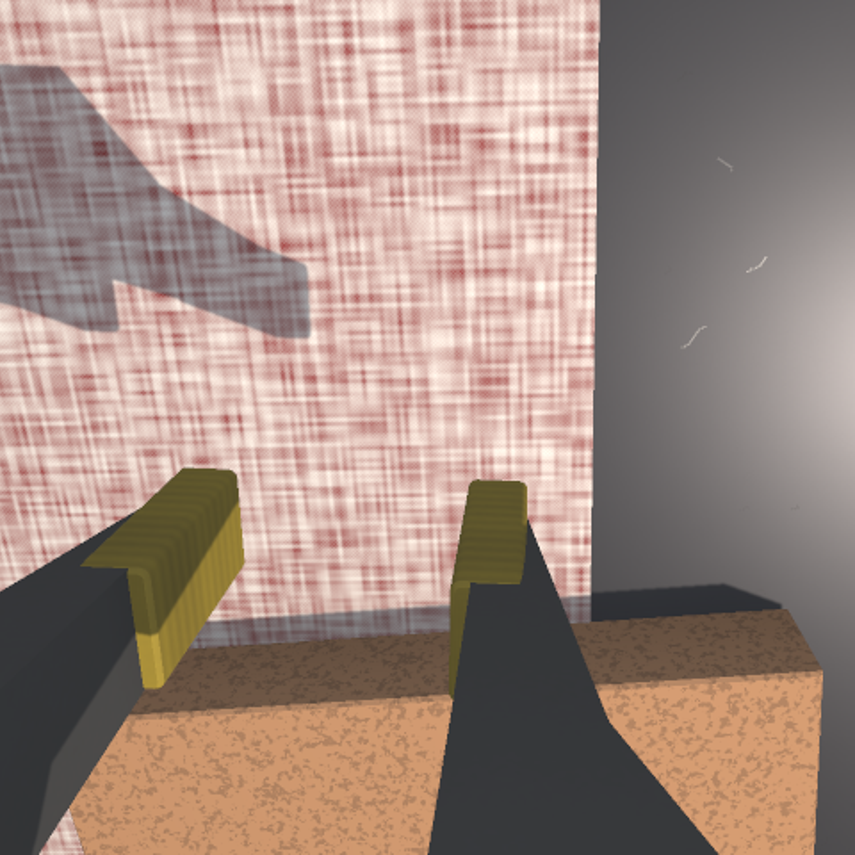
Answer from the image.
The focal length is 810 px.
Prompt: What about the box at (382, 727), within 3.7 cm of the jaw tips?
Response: nope

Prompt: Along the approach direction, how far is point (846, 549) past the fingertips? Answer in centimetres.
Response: approximately 6.6 cm

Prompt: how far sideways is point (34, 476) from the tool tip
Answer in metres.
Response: left 0.084 m

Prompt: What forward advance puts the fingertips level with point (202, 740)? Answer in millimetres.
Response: approximately 39 mm

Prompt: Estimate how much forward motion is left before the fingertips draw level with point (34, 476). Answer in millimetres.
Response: approximately 64 mm

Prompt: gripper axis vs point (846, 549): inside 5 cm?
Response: nope

